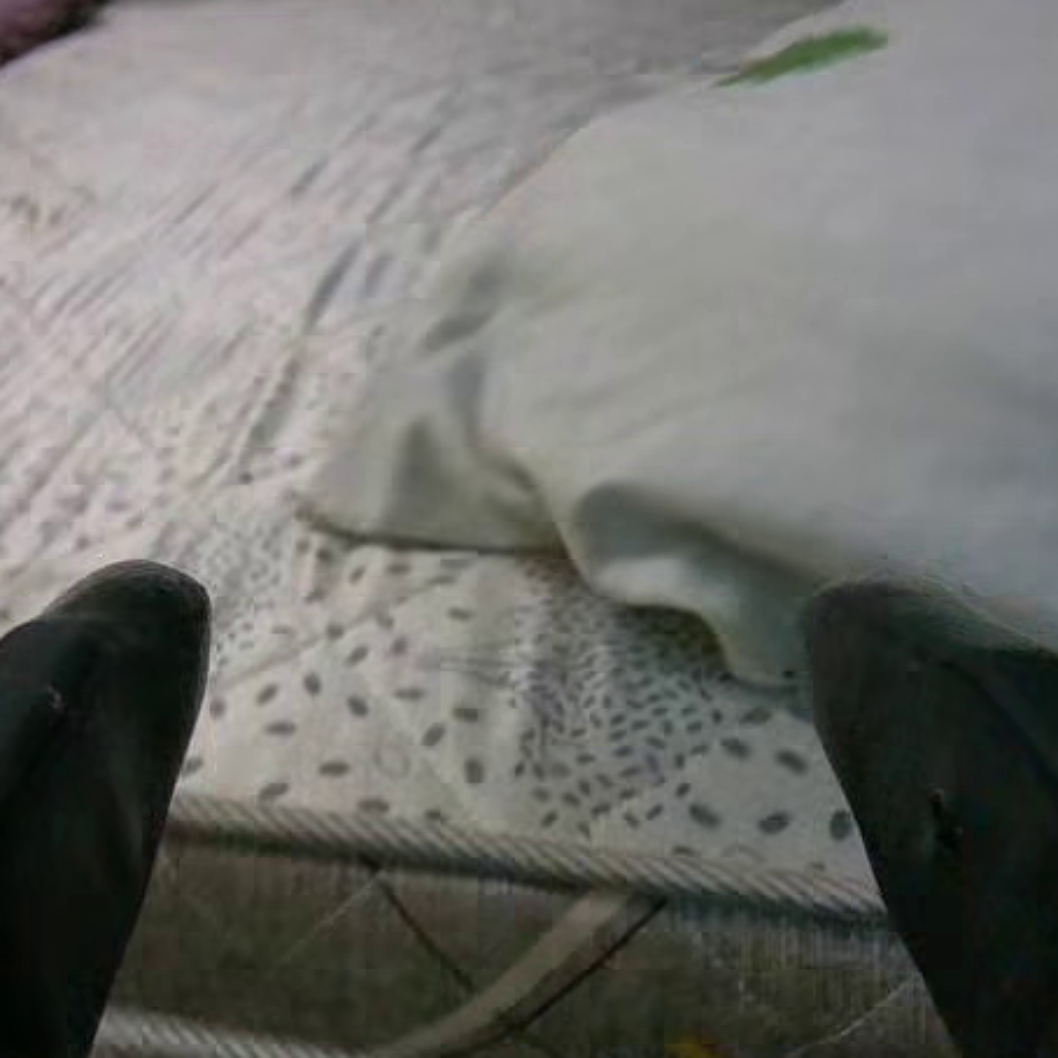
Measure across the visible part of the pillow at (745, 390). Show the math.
Physical size ≈ 17.0 cm
Opposite edges: (745, 85), (745, 676)
Size in the image = 676 − 85 = 591 px
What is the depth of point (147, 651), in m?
0.084
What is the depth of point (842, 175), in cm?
23.6
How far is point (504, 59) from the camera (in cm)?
89.9
